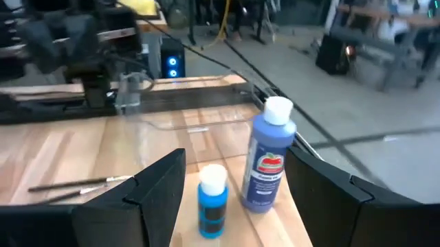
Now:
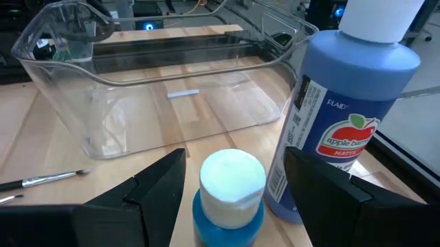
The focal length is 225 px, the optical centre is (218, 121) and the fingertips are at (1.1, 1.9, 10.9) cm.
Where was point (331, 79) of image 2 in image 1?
[259, 138]
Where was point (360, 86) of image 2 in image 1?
[269, 141]
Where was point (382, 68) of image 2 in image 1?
[276, 135]
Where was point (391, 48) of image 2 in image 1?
[282, 127]
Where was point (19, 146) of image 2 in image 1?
[100, 158]
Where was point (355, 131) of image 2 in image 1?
[271, 160]
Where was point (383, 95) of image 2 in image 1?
[279, 145]
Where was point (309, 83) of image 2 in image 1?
[252, 138]
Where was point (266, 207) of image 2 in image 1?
[240, 202]
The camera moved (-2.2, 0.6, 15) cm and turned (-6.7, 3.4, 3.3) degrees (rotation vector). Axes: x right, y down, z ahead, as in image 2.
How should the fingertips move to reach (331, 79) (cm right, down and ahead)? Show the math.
Same point in image 1: (259, 138)
Lens distortion: small
With the camera's turn undone = (259, 138) rotated by (6.7, -3.4, -3.3) degrees = (245, 110)
Disparity in x = 245 − 331 = -86 px
Pixels from centre = 245 − 218 = 27 px
Depth = (focal length × move right − pixels from centre × move ahead) ÷ disparity = (225 × (-2.2) − 27 × 15) ÷ (-86) = (-495 − 405) ÷ (-86) = -900 ÷ (-86) = 10.5 cm
Right of the camera = (x − centre x) × depth ÷ focal length = (331 − 218) × 10.5 ÷ 225 = 5.3 cm
Down from the camera = (y − centre y) × depth ÷ focal length = (79 − 121) × 10.5 ÷ 225 = -2.0 cm
From the fingertips = (right, down, depth) − fingertips = (5.3, -2.0, 10.5) − (1.1, 1.9, 10.9) = (4.2, -3.9, -0.4) cm
Would closing now pinch that exact spot? no
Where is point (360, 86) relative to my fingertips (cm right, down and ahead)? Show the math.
Same point in image 1: (269, 141)
Lens distortion: small
With the camera's turn undone = (269, 141) rotated by (6.7, -3.4, -3.3) degrees = (255, 112)
Disparity in x = 255 − 360 = -105 px
Pixels from centre = 255 − 218 = 37 px
Depth = (focal length × move right − pixels from centre × move ahead) ÷ disparity = (225 × (-2.2) − 37 × 15) ÷ (-105) = (-495 − 555) ÷ (-105) = -1050 ÷ (-105) = 10.0 cm
Right of the camera = (x − centre x) × depth ÷ focal length = (360 − 218) × 10.0 ÷ 225 = 6.3 cm
Down from the camera = (y − centre y) × depth ÷ focal length = (86 − 121) × 10.0 ÷ 225 = -1.6 cm
From the fingertips = (right, down, depth) − fingertips = (6.3, -1.6, 10.0) − (1.1, 1.9, 10.9) = (5.2, -3.5, -0.9) cm
Would closing now pinch that exact spot? no
